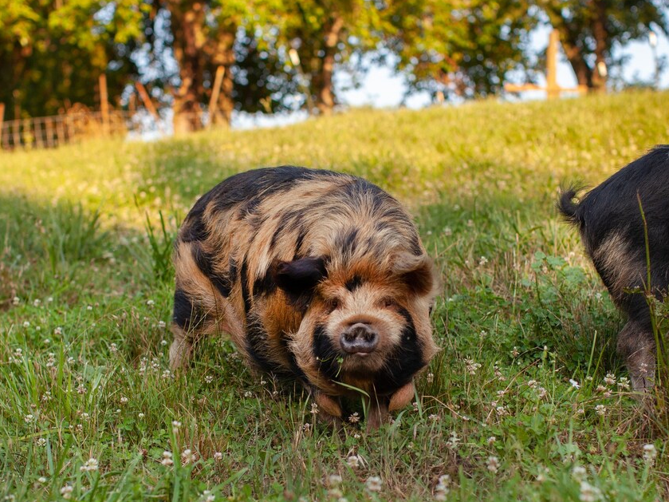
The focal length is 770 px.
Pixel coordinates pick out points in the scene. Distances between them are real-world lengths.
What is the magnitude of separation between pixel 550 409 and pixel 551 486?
0.90 metres

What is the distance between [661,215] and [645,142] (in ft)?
16.7

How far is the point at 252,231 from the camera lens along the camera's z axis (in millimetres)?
3881

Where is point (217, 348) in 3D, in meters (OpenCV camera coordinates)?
(-0.65, 0.54, 4.29)

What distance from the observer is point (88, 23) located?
2242cm

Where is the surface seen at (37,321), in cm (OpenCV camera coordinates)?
(-199, 47, 515)

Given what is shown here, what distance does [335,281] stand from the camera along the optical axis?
3275 millimetres

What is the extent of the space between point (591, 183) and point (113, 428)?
4952mm

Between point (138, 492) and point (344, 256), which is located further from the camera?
point (344, 256)

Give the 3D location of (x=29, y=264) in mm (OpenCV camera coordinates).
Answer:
(-2419, 108, 6079)

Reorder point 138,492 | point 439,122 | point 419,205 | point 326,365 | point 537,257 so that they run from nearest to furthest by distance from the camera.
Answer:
point 138,492 < point 326,365 < point 537,257 < point 419,205 < point 439,122

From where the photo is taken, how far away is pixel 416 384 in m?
3.78

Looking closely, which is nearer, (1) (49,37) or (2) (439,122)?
(2) (439,122)

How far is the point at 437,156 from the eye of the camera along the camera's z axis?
882 centimetres

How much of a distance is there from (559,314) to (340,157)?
16.0ft

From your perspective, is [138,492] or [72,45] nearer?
[138,492]

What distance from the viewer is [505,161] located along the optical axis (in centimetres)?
829

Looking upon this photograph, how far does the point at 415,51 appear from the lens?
27.6m

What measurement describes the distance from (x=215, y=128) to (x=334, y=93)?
16235 mm

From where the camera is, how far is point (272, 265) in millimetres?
3506

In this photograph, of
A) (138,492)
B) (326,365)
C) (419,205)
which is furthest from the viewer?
(419,205)

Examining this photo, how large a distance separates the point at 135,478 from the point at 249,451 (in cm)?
60

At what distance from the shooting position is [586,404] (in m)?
3.53
